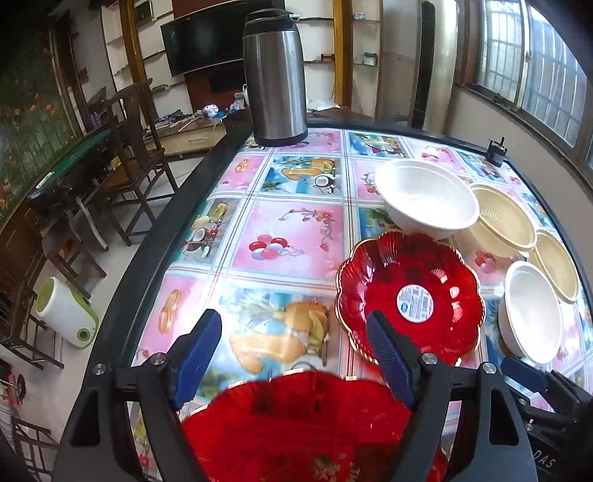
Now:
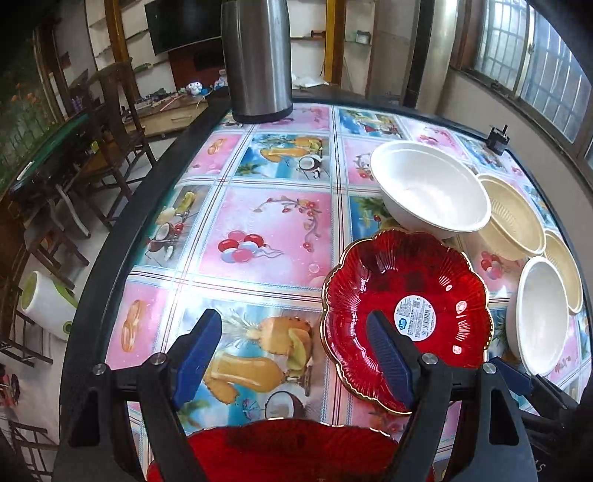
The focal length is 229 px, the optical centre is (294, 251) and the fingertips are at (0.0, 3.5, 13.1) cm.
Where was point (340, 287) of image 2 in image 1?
[350, 277]
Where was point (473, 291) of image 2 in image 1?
[466, 282]
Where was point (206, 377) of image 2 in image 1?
[236, 351]
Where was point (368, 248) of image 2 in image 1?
[373, 246]
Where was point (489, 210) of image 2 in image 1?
[477, 212]
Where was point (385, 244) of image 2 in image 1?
[387, 243]
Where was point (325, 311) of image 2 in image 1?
[337, 297]
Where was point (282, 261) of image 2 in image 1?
[303, 258]
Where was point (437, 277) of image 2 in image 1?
[433, 270]
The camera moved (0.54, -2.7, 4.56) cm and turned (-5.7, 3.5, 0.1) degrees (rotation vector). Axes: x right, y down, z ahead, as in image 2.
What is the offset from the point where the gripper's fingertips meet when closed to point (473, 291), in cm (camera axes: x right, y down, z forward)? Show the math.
Match in image 1: (466, 282)
Lens distortion: too large to triangulate
Estimated depth ≈ 16.6 cm
Right of the camera ≈ 17.0 cm
Down from the camera ≈ 3.8 cm
From the fingertips = (right, down, depth) - fingertips = (17.0, 3.8, 16.6) - (0.0, 3.5, 13.1) = (17.0, 0.3, 3.5) cm
Would the fingertips close on that exact spot? no
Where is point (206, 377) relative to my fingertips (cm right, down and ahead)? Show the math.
Match in image 1: (236, 351)
Lens distortion: too large to triangulate
Estimated depth ≈ 15.4 cm
Right of the camera ≈ -7.1 cm
Down from the camera ≈ 10.1 cm
From the fingertips = (right, down, depth) - fingertips = (-7.1, 10.1, 15.4) - (0.0, 3.5, 13.1) = (-7.1, 6.6, 2.3) cm
Would the fingertips close on that exact spot? no
